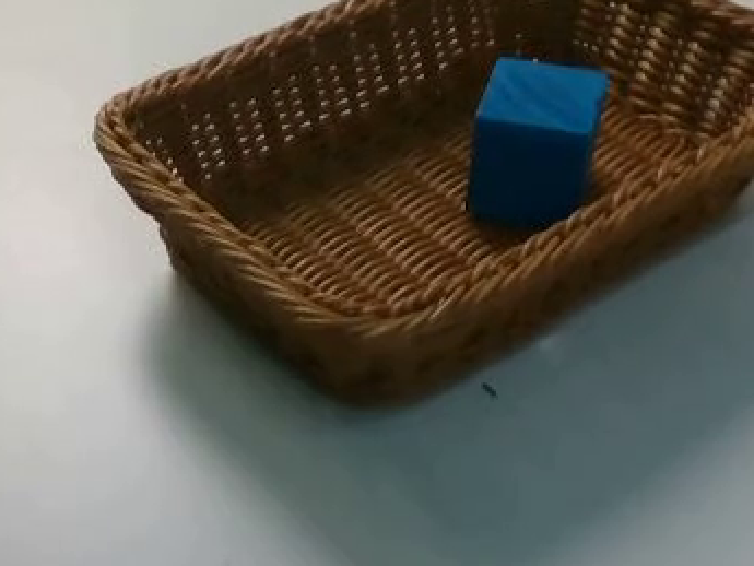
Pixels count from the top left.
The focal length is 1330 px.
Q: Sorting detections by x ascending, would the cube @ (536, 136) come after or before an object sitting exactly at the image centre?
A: After
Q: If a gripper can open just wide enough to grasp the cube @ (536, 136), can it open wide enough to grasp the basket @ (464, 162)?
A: No
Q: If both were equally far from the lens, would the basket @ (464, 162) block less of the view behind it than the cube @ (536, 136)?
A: No
